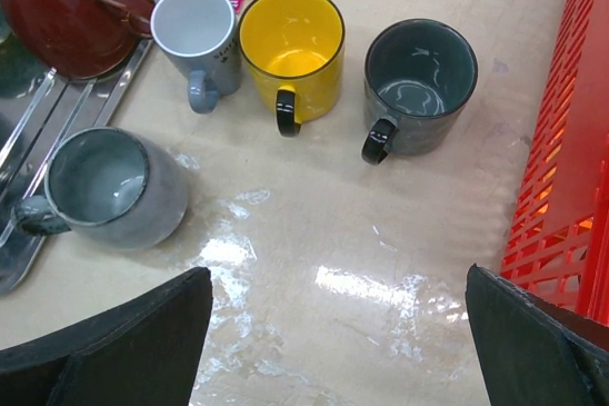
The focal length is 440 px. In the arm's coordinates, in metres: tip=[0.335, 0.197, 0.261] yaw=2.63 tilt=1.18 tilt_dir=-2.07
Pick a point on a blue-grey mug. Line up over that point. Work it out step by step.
Blue-grey mug: at (193, 23)
Going straight down, the gripper lands at: (346, 328)
Gap right in the picture ≈ -0.127 m
Gap up in the picture ≈ 0.241 m
Picture right, in the arm's axes = (cos(yaw), sin(yaw)) = (cos(2.63), sin(2.63)) = (-0.872, 0.490)
Picture up, in the arm's axes = (-sin(yaw), cos(yaw)) = (-0.490, -0.872)
Move = gap right × picture right + gap up × picture up = -0.127 × (-0.872, 0.490) + 0.241 × (-0.490, -0.872) = (-0.007, -0.272) m
Goal = tip + move = (0.335, 0.197) + (-0.007, -0.272) = (0.328, -0.075) m
Length of the move = √((-0.007)² + (-0.272)²) = 0.272 m
Lined up before the move (within 0.02 m)? 0.272 ≥ 0.02, so no
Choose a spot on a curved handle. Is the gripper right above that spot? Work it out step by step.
Curved handle: at (383, 131)
Going straight down, the gripper lands at: (346, 328)
Gap right in the picture ≈ 0.030 m
Gap up in the picture ≈ 0.143 m
Picture right, in the arm's axes = (cos(yaw), sin(yaw)) = (cos(2.63), sin(2.63)) = (-0.872, 0.490)
Picture up, in the arm's axes = (-sin(yaw), cos(yaw)) = (-0.490, -0.872)
Move = gap right × picture right + gap up × picture up = 0.030 × (-0.872, 0.490) + 0.143 × (-0.490, -0.872) = (-0.096, -0.110) m
Goal = tip + move = (0.335, 0.197) + (-0.096, -0.110) = (0.239, 0.087) m
Length of the move = √((-0.096)² + (-0.110)²) = 0.146 m
Lined up (within 0.02 m)? 0.146 ≥ 0.02, so no
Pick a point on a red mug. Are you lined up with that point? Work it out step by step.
Red mug: at (72, 17)
Going straight down, the gripper lands at: (346, 328)
Gap right in the picture ≈ -0.244 m
Gap up in the picture ≈ 0.263 m
Picture right, in the arm's axes = (cos(yaw), sin(yaw)) = (cos(2.63), sin(2.63)) = (-0.872, 0.490)
Picture up, in the arm's axes = (-sin(yaw), cos(yaw)) = (-0.490, -0.872)
Move = gap right × picture right + gap up × picture up = -0.244 × (-0.872, 0.490) + 0.263 × (-0.490, -0.872) = (0.084, -0.349) m
Goal = tip + move = (0.335, 0.197) + (0.084, -0.349) = (0.419, -0.152) m
Length of the move = √(0.084² + (-0.349)²) = 0.359 m
Lined up (within 0.02 m)? 0.359 ≥ 0.02, so no
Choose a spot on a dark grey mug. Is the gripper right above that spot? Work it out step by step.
Dark grey mug: at (420, 65)
Going straight down, the gripper lands at: (346, 328)
Gap right in the picture ≈ 0.068 m
Gap up in the picture ≈ 0.230 m
Picture right, in the arm's axes = (cos(yaw), sin(yaw)) = (cos(2.63), sin(2.63)) = (-0.872, 0.490)
Picture up, in the arm's axes = (-sin(yaw), cos(yaw)) = (-0.490, -0.872)
Move = gap right × picture right + gap up × picture up = 0.068 × (-0.872, 0.490) + 0.230 × (-0.490, -0.872) = (-0.172, -0.167) m
Goal = tip + move = (0.335, 0.197) + (-0.172, -0.167) = (0.163, 0.030) m
Length of the move = √((-0.172)² + (-0.167)²) = 0.240 m
Lined up (within 0.02 m)? 0.240 ≥ 0.02, so no
